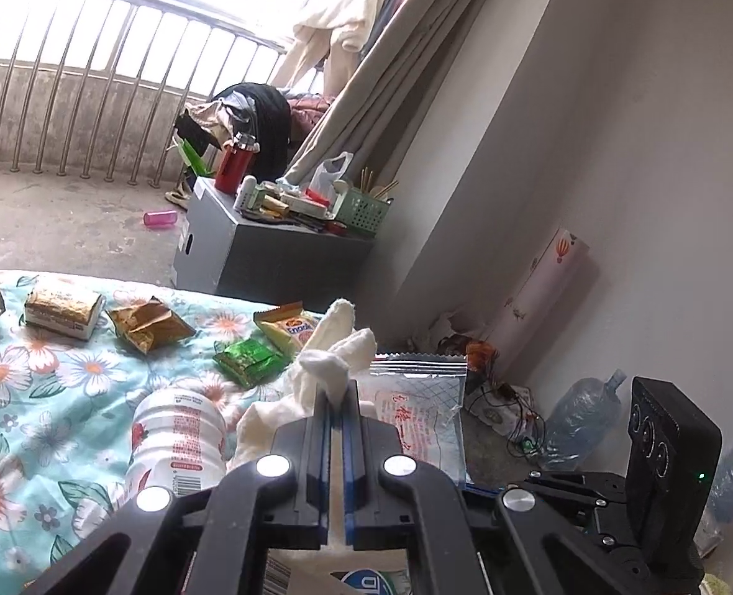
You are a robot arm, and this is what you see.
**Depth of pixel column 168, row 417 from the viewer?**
0.20m

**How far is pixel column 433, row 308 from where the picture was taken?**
1.67m

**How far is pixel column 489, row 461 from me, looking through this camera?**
1.23m

